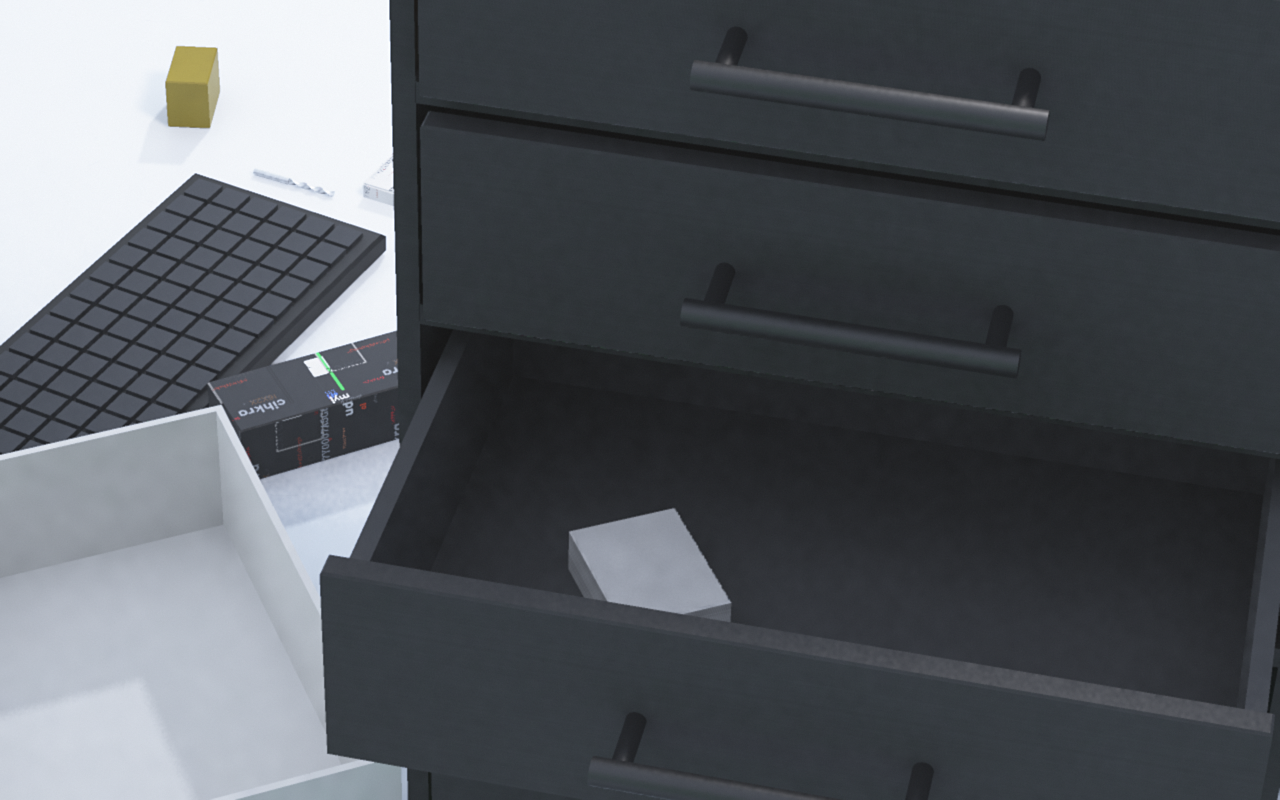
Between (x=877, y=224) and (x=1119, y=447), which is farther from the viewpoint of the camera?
(x=1119, y=447)

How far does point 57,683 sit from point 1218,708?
0.664 metres

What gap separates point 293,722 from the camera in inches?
64.10

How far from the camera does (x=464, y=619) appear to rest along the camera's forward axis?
4.066 feet

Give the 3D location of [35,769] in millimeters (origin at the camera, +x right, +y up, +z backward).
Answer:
(-286, -175, -1598)

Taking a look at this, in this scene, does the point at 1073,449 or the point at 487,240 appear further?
the point at 1073,449

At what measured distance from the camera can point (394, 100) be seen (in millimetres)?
1296

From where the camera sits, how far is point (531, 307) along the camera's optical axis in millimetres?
1327

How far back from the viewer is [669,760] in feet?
4.131

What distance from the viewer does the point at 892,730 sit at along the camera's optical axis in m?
1.225

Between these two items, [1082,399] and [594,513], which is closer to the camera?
[1082,399]

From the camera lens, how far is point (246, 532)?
5.556 feet

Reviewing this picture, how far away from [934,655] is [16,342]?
26.82 inches

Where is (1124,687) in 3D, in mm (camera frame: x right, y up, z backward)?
(192, -114, -1337)

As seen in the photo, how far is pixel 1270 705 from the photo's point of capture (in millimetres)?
1386

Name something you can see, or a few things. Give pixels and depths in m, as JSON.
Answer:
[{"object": "box", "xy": [647, 566], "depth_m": 1.355}]

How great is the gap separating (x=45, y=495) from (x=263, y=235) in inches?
11.32

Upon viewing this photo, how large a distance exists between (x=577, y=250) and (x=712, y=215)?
0.191 feet
